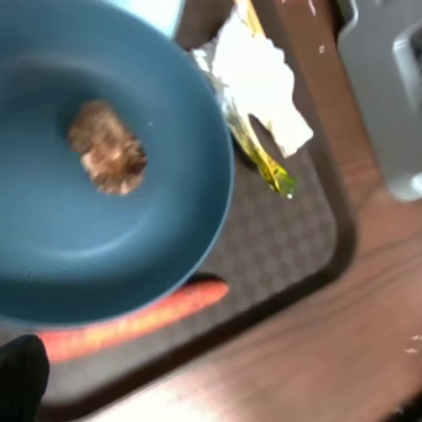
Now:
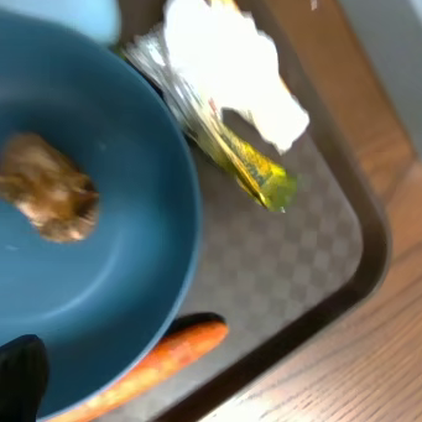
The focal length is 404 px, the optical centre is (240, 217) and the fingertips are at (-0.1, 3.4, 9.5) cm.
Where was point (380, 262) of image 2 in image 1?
[349, 256]
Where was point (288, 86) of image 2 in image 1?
[298, 108]
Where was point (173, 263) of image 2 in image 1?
[202, 223]
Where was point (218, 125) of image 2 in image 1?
[247, 124]
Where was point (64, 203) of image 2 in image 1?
[118, 161]
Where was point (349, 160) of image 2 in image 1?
[336, 172]
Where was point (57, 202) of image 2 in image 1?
[112, 159]
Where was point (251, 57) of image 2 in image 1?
[275, 81]
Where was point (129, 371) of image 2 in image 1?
[154, 305]
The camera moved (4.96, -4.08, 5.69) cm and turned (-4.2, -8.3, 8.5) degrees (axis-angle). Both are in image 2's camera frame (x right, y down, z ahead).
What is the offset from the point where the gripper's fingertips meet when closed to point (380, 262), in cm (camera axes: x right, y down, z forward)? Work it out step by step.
Same point in image 1: (349, 256)
Lens distortion: small
Without the rotation = (349, 256) rotated by (4.2, 8.3, -8.5) degrees = (417, 206)
Shift in y = 206 - 262 = -56 px
Pixels from centre = 206 - 217 = -11 px
Depth = (focal length · move down - pixels from centre · move ahead) / shift = (404 · (-4.08) - (-11) · 5.69) / (-56) = (-1648.32 - (-62.59)) / (-56) = -1585.73 / (-56) = 28.3 cm
Right of the camera = (x - centre x) · depth / focal length = (380 - 240) · 28.3 / 404 = 9.8 cm
Down from the camera = (y - centre y) · depth / focal length = (262 - 217) · 28.3 / 404 = 3.2 cm
From the fingertips = (right, down, depth) - fingertips = (9.8, 3.2, 28.3) - (-0.1, 3.4, 9.5) = (9.9, -0.2, 18.8) cm
Would closing now pinch that exact spot? no
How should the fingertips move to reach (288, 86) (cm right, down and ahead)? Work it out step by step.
Same point in image 1: (298, 108)
Lens distortion: small
Without the rotation = (298, 108) rotated by (4.2, 8.3, -8.5) degrees = (341, 59)
Shift in x = 341 - 288 = 53 px
Pixels from centre = 341 - 240 = 101 px
Depth = (focal length · move right - pixels from centre · move ahead) / shift = (404 · 4.96 - 101 · 5.69) / 53 = (2003.84 - 574.69) / 53 = 1429.15 / 53 = 27.0 cm
Right of the camera = (x - centre x) · depth / focal length = (288 - 240) · 27.0 / 404 = 3.2 cm
Down from the camera = (y - centre y) · depth / focal length = (86 - 217) · 27.0 / 404 = -8.8 cm
From the fingertips = (right, down, depth) - fingertips = (3.2, -8.8, 27.0) - (-0.1, 3.4, 9.5) = (3.3, -12.2, 17.5) cm
Would closing now pinch that exact spot? no
